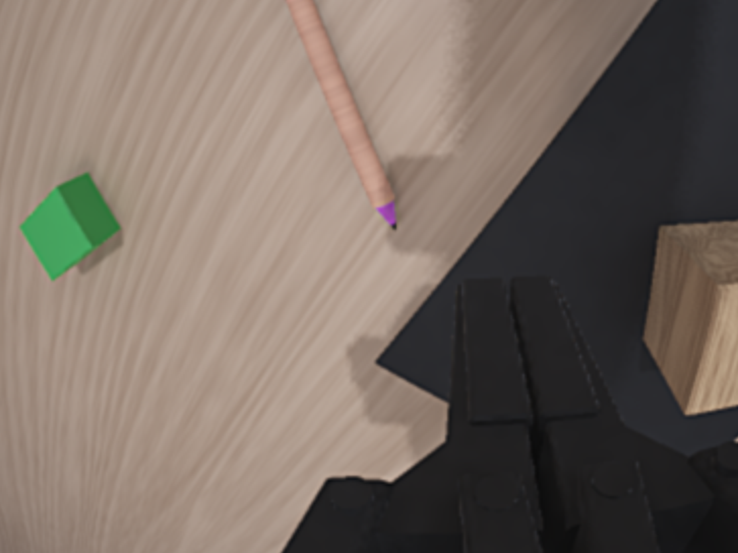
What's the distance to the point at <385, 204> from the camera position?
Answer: 17.1 cm
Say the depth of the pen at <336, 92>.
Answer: 15.5 cm
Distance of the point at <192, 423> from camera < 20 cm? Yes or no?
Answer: no
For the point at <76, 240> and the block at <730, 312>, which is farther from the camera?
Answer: the point at <76, 240>
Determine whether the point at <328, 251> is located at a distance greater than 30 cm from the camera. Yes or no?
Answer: no
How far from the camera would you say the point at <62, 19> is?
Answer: 16.7 cm
